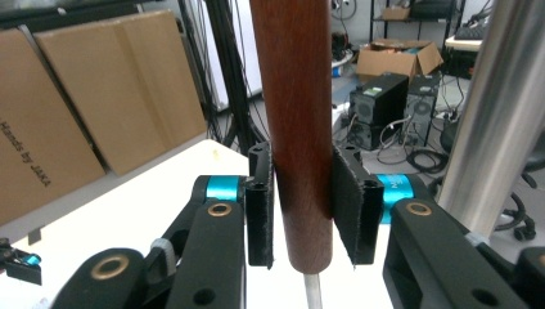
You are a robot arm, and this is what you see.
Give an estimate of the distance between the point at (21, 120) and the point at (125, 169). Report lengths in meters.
Approximately 0.596m.
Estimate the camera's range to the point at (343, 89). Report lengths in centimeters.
Approximately 255.6cm.
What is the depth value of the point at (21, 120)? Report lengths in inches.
Approximately 58.6in.
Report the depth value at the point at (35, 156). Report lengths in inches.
Approximately 62.0in.
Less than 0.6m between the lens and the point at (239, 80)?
No.
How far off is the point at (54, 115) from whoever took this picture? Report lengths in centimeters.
Approximately 158.5cm.
